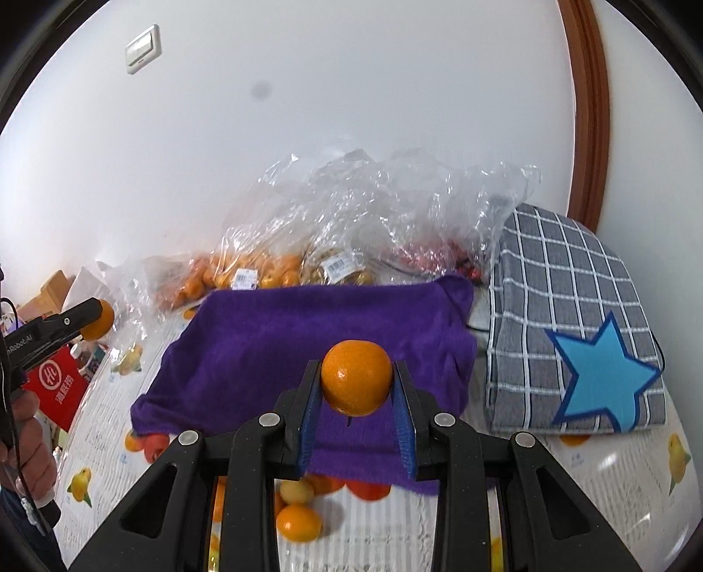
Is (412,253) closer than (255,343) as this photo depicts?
No

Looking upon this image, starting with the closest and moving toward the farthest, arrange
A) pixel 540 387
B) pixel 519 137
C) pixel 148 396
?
pixel 540 387 < pixel 148 396 < pixel 519 137

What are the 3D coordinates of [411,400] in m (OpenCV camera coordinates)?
(0.020, 0.036, 0.090)

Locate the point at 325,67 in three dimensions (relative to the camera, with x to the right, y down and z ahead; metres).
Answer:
(-0.048, -0.361, 0.310)

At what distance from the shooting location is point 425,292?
0.31m

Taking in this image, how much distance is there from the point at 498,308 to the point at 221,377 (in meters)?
0.33

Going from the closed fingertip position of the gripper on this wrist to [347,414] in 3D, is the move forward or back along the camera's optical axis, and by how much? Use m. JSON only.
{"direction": "back", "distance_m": 0.022}

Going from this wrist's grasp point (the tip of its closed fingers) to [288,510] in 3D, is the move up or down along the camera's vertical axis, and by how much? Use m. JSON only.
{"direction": "down", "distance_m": 0.124}

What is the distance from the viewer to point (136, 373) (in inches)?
12.19

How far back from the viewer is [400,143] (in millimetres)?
388

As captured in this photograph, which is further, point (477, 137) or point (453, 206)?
point (477, 137)

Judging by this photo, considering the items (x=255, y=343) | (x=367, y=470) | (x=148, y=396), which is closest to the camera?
(x=367, y=470)

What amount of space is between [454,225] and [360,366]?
25.5cm

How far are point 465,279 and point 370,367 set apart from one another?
0.806 feet

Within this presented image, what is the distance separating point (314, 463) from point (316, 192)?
0.37 metres

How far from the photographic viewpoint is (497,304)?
0.28 m

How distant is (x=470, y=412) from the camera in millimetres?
223

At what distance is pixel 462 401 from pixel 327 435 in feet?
0.41

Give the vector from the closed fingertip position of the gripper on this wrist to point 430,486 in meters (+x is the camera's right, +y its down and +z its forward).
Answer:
(0.055, 0.104, 0.032)

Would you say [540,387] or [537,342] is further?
[537,342]

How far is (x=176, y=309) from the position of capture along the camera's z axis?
417 mm

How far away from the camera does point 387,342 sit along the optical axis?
0.981 ft

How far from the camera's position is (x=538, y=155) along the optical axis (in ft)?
1.21

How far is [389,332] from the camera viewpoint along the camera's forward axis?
309 mm

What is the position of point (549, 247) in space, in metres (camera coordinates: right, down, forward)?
(0.259, -0.068, 0.291)

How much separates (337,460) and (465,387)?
13.0 cm

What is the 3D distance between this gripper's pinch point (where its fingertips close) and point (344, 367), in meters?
0.03
